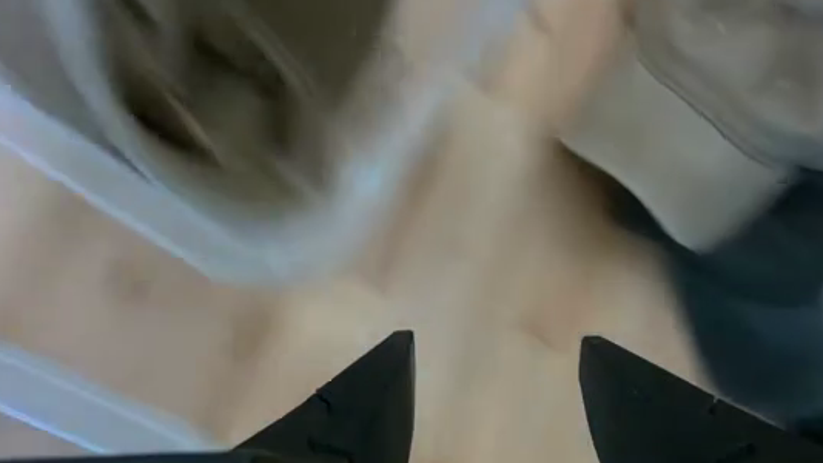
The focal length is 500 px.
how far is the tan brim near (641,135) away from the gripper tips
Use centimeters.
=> 25.6 cm away.
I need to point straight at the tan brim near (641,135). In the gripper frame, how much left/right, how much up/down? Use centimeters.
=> You'd move 10.6 cm right and 2.7 cm up.
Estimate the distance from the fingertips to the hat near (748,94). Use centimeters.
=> 28.6 cm.
